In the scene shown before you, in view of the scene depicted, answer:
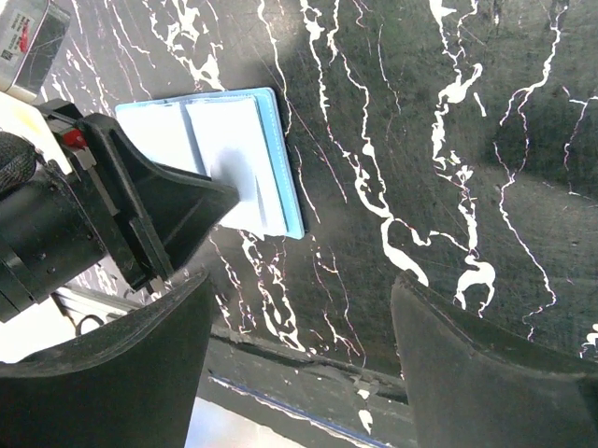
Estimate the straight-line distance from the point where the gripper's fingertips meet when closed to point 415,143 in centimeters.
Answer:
10.3

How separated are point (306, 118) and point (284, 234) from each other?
3.47 inches

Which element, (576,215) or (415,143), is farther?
(415,143)

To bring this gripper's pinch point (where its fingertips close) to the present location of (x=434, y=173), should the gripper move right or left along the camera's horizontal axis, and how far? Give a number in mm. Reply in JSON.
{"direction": "right", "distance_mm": 69}

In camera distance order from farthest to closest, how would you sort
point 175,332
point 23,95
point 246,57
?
point 246,57
point 23,95
point 175,332

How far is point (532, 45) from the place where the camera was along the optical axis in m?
0.158

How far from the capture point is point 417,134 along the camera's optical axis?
20.4cm

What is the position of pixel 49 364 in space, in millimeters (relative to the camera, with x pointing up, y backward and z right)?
(-22, -65, -40)

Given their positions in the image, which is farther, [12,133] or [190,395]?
[12,133]

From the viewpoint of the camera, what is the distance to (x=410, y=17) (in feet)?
0.594

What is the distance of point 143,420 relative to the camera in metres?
0.084

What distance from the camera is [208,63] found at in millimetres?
268

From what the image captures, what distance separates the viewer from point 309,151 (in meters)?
0.251

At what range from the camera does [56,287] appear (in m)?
0.206

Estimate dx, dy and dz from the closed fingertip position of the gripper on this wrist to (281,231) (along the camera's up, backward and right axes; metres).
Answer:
(0.015, -0.141, -0.013)

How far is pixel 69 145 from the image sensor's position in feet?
0.615

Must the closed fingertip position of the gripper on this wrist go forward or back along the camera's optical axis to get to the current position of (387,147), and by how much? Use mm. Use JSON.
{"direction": "forward", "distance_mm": 69}

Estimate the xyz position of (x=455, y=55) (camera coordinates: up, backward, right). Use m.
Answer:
(0.074, -0.177, 0.069)

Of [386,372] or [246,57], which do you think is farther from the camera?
[386,372]

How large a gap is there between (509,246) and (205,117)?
0.205 m

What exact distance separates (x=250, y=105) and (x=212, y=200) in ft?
0.219

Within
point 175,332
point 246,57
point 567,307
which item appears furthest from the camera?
point 246,57

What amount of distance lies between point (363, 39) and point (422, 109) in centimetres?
4.5

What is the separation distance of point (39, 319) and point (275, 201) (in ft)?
2.367

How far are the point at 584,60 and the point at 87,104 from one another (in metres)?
0.392

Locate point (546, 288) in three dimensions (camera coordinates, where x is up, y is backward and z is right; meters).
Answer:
(-0.033, -0.200, 0.125)

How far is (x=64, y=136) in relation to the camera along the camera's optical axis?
186 millimetres
